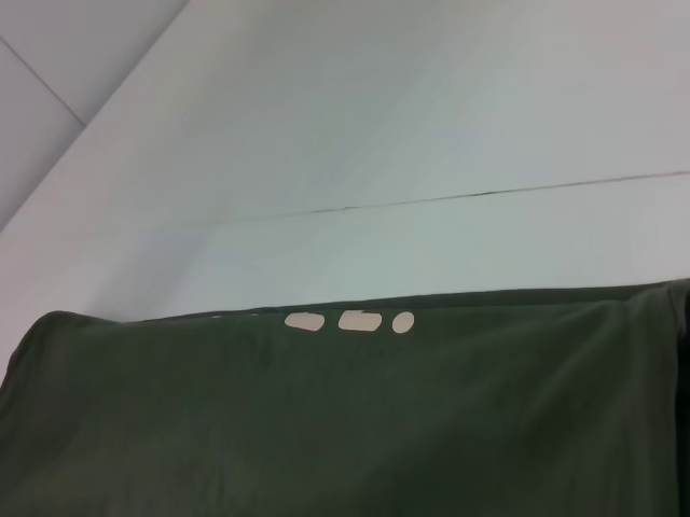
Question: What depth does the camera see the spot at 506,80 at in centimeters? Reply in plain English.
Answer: The depth of the spot at 506,80 is 50.2 centimetres.

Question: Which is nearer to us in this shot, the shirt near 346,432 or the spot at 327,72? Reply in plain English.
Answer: The nearer to the camera, of the shirt near 346,432 and the spot at 327,72, is the shirt near 346,432.

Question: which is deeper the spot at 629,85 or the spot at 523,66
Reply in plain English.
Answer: Of the spot at 629,85 and the spot at 523,66, the one farther from the camera is the spot at 523,66.

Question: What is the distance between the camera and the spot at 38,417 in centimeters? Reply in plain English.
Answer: The camera sees the spot at 38,417 at a depth of 47.2 centimetres.

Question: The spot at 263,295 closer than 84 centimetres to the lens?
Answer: yes

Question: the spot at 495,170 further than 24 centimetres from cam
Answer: yes

